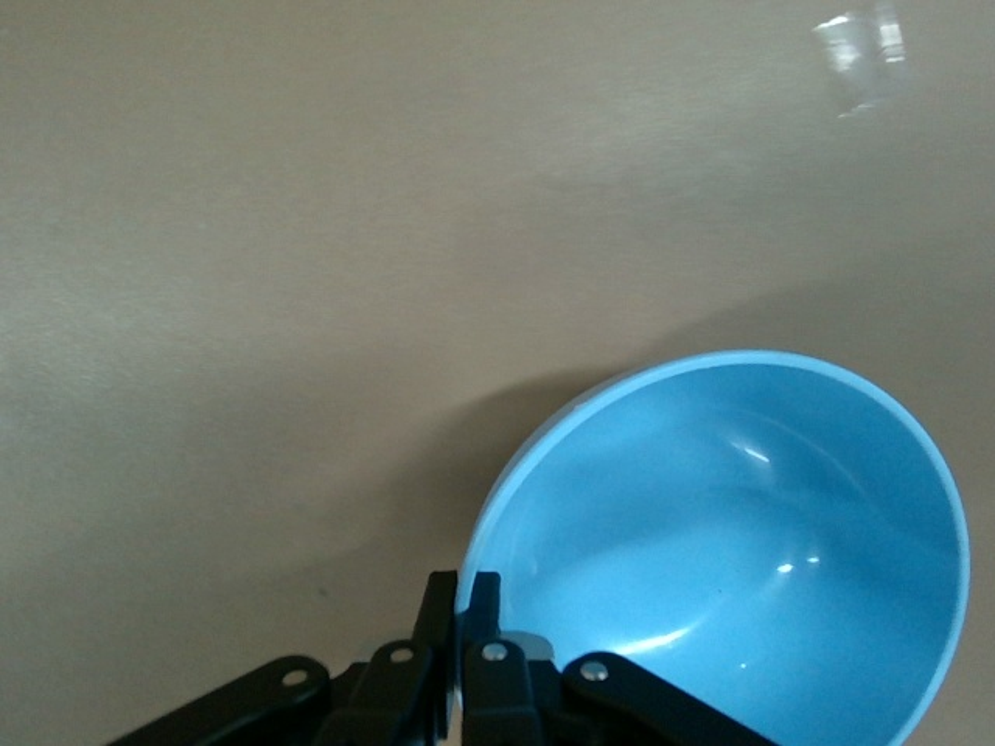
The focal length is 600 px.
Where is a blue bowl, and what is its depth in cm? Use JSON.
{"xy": [737, 521], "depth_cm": 18.1}
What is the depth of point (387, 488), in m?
0.201
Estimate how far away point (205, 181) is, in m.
0.179
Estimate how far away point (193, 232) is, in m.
0.181
